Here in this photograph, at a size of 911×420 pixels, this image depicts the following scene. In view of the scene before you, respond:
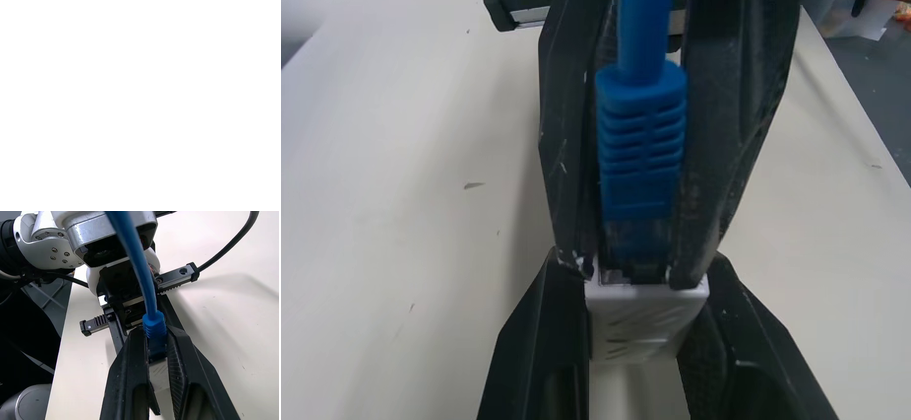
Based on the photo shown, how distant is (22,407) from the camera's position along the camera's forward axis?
0.280 metres

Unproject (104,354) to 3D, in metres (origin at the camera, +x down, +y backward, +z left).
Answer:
(0.043, -0.196, 0.038)

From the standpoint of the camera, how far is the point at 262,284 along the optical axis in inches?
7.36

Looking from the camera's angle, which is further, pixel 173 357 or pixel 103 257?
pixel 103 257

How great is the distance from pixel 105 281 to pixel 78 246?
4.2cm

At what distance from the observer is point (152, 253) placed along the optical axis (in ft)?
0.481

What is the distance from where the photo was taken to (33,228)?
0.174 metres

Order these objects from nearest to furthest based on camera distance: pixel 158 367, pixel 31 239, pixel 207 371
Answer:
pixel 207 371, pixel 158 367, pixel 31 239

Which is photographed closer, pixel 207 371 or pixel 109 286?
pixel 207 371

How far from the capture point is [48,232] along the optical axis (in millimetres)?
158

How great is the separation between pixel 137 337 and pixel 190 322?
127 mm

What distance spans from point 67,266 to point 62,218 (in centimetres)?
12.6

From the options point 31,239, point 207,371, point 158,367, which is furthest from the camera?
point 31,239

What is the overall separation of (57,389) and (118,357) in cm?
16.3

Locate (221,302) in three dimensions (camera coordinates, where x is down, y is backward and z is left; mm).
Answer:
(-16, -189, -92)

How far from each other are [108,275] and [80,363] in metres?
0.123

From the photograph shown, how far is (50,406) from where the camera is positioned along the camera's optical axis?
18.4 centimetres

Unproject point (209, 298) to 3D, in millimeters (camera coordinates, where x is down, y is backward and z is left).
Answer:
(-21, -197, -82)

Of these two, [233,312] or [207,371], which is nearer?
[207,371]

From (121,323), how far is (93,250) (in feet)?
0.193

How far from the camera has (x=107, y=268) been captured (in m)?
0.120

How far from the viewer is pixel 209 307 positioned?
0.190 metres

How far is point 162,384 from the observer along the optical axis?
108 mm
